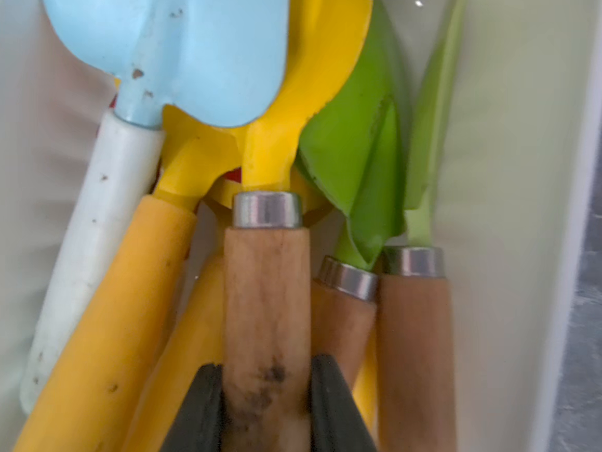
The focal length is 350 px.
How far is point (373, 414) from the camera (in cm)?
10.8
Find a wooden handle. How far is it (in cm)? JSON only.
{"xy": [266, 371], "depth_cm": 7.5}
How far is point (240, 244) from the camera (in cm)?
8.0
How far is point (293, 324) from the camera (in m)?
0.078
